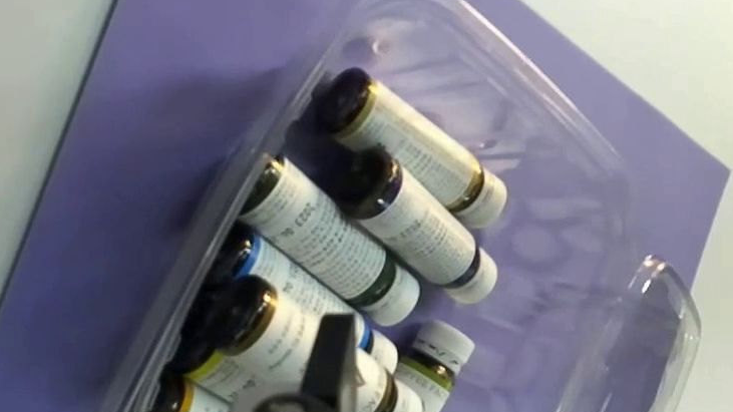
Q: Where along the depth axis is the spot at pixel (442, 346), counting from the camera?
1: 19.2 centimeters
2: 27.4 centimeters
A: 2
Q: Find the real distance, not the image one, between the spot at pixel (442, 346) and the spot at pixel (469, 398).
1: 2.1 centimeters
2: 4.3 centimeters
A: 2
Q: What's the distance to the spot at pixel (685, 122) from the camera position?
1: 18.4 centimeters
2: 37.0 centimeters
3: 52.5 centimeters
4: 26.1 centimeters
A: 2
